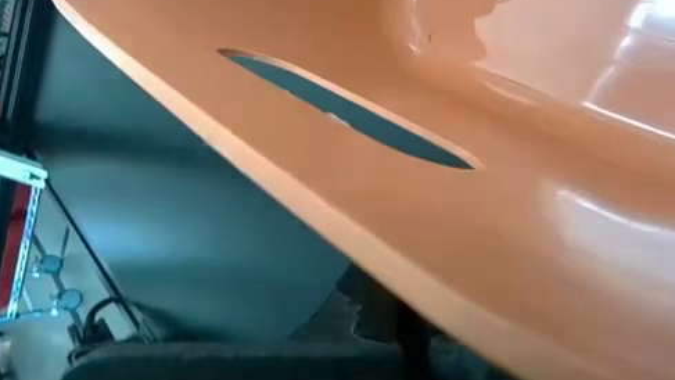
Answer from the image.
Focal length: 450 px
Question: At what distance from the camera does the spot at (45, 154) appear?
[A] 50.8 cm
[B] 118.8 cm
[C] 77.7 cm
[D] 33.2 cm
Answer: [A]

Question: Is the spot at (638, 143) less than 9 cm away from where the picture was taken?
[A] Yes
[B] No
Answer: [B]

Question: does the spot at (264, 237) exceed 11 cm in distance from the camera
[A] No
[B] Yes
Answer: [B]

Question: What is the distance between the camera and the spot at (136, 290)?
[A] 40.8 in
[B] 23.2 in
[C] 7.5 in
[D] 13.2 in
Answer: [D]

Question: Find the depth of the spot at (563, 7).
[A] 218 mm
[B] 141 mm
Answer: [B]

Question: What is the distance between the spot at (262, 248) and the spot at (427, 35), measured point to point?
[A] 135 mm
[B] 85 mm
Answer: [A]

